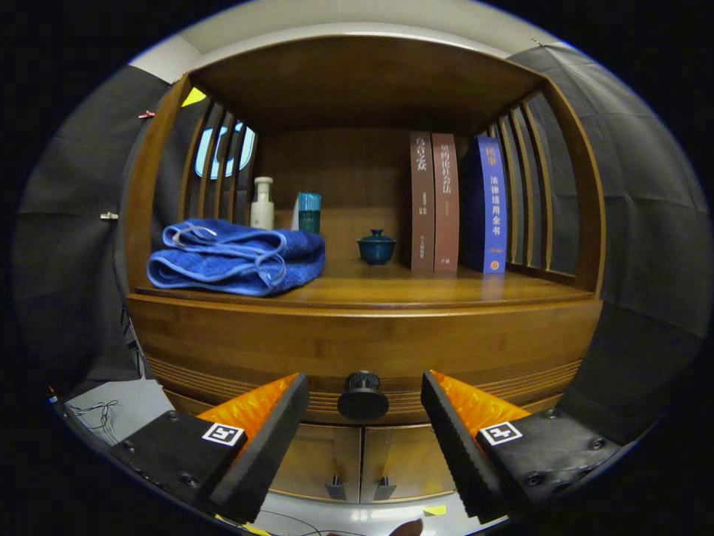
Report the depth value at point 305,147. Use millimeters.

516

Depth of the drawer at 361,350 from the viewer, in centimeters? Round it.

18

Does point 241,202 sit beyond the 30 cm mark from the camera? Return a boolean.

True

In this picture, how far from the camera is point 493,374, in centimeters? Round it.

18

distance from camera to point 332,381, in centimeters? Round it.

19

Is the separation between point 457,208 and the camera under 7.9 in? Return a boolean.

False

